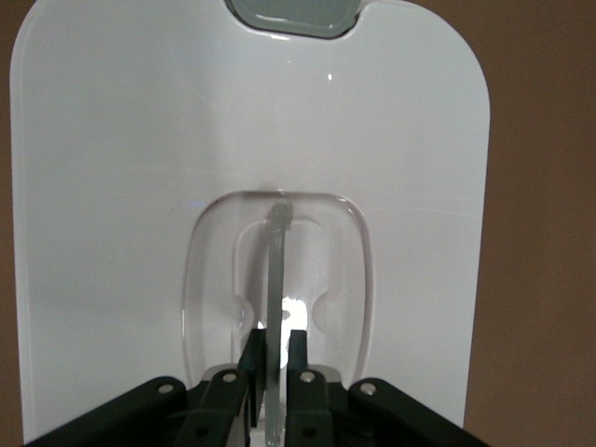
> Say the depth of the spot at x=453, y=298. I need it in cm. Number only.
20.7
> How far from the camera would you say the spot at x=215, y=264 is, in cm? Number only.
17.7
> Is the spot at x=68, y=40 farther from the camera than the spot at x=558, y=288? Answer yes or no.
No
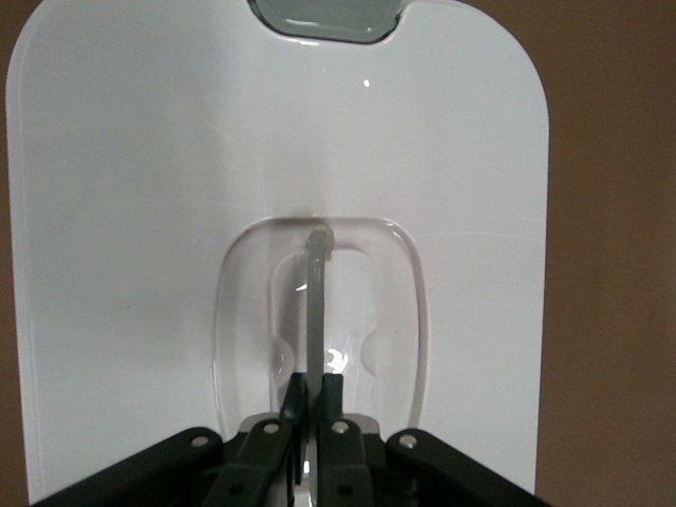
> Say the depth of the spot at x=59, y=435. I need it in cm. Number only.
15.8
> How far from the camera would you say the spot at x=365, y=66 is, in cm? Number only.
17.5
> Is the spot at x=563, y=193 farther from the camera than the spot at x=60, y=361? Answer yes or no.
Yes
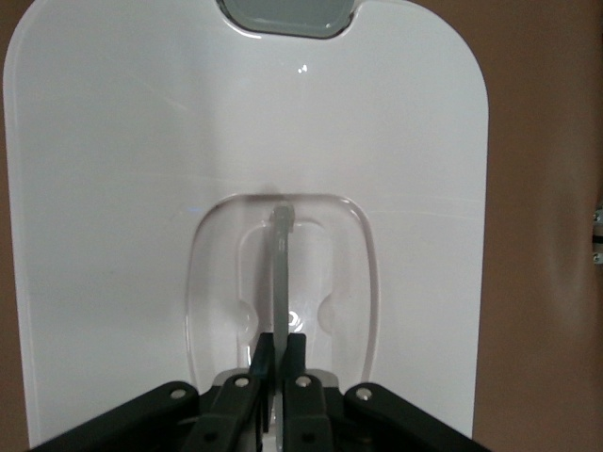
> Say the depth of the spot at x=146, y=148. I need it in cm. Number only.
18.6
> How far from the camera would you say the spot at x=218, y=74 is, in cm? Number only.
19.0
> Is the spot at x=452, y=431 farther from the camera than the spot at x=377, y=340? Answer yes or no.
No
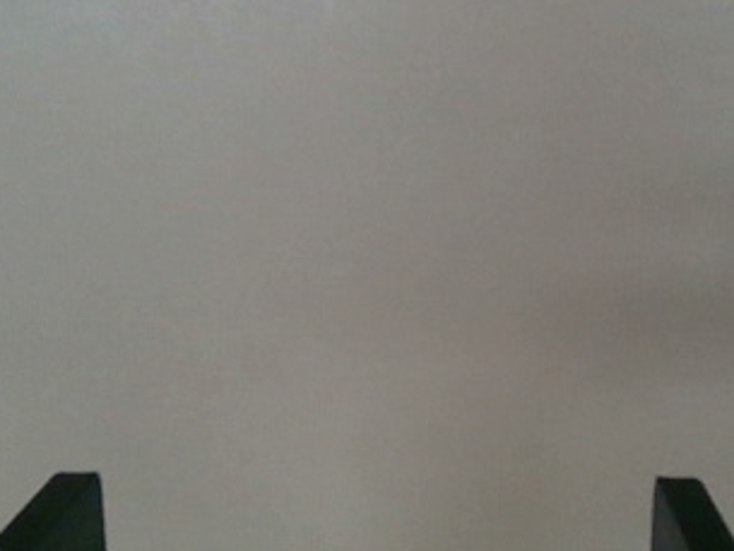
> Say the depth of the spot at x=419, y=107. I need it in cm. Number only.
63.2
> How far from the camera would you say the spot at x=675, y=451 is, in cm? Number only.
67.0
